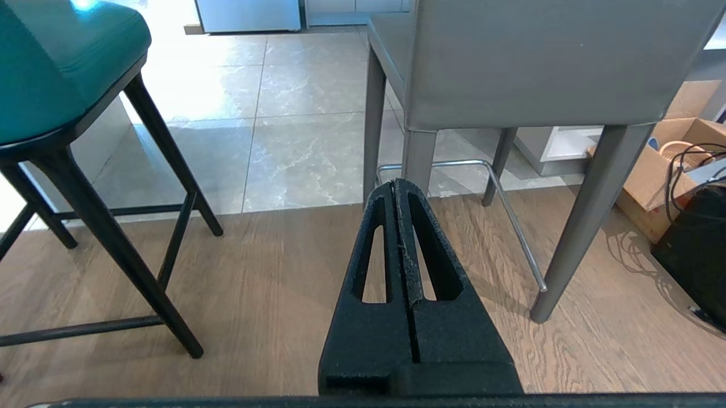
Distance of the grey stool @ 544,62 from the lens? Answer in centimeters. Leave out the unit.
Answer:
45.1
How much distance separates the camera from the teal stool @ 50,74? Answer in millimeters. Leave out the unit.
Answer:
429
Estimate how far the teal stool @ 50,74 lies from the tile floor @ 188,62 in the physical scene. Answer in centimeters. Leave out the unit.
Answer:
179.0
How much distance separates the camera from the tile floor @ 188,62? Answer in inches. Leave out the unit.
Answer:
78.5
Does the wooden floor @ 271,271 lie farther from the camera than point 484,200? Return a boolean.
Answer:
False
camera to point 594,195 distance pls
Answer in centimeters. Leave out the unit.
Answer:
63.4
